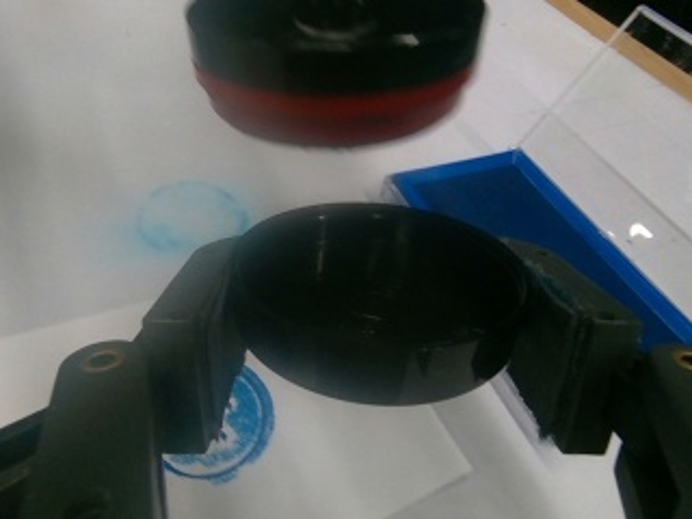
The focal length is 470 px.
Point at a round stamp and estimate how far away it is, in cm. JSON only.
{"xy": [238, 448], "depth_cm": 15.5}
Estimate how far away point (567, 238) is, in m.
0.22
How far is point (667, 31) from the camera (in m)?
0.21
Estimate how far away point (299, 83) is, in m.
0.07
